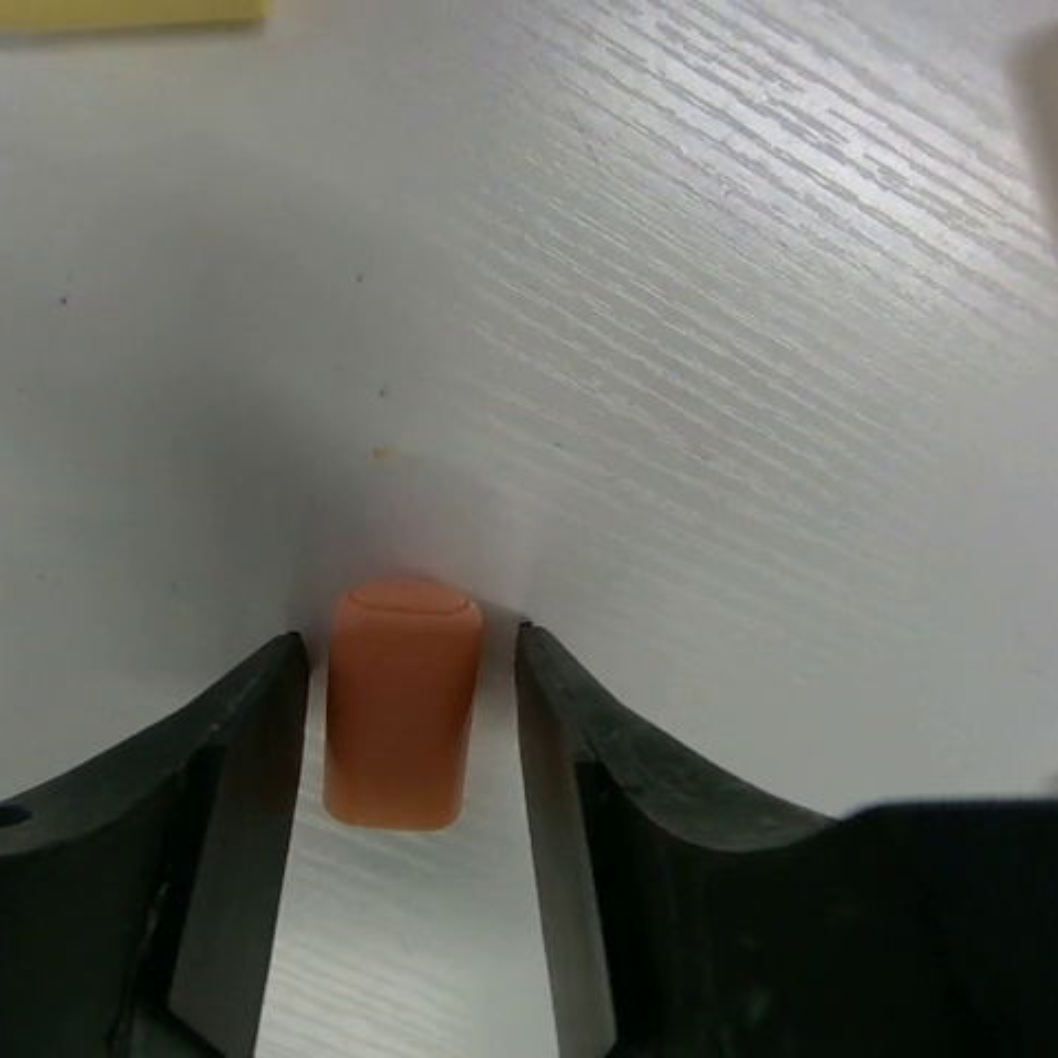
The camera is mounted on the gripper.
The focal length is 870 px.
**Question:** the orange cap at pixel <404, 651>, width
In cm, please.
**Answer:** 2.3

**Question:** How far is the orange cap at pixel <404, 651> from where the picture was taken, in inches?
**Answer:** 5.5

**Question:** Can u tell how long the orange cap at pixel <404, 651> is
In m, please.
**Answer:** 0.043

